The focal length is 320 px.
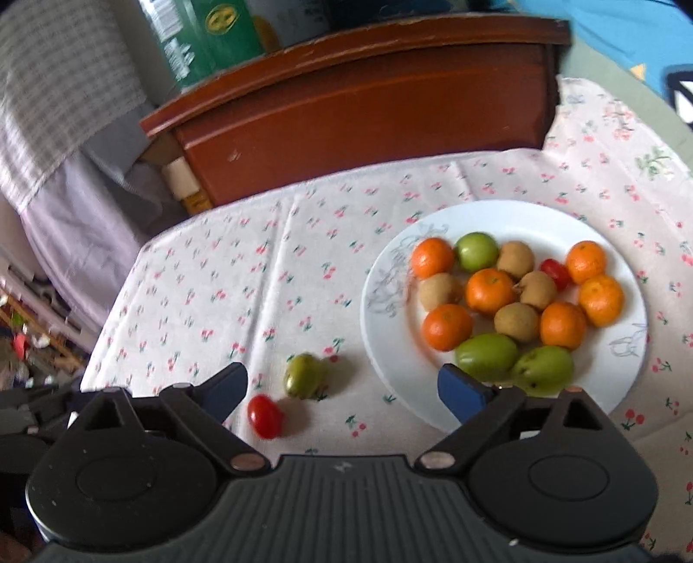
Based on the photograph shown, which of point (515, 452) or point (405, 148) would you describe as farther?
point (405, 148)

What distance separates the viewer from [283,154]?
1.123ft

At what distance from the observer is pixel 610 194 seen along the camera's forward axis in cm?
20.9

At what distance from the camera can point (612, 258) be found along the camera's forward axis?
17.8 centimetres

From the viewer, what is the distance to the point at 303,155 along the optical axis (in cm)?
34.3

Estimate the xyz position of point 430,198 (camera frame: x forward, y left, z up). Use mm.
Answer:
(298, -87, 91)

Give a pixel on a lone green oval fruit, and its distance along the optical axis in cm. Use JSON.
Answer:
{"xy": [303, 376], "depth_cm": 19.2}

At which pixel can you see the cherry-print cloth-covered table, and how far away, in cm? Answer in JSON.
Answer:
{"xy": [225, 295], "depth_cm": 29.1}

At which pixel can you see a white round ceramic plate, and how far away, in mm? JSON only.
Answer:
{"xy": [511, 221], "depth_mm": 237}

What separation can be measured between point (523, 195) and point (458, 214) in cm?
8.4

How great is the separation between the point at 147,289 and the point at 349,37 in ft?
1.159

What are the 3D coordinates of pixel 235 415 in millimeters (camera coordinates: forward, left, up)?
(205, 74, -86)

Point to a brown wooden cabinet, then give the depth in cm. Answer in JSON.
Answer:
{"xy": [360, 117], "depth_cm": 30.4}

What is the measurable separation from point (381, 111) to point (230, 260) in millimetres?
223

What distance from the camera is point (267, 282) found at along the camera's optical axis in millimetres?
284

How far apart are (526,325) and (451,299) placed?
0.165 ft

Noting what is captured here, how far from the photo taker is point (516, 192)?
27.2 cm

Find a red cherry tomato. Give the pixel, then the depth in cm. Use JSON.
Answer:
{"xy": [265, 417], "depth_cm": 18.4}

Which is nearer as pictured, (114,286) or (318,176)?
(318,176)

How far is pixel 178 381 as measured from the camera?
239 mm

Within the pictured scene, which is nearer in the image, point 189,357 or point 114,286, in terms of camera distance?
point 189,357

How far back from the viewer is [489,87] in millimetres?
260
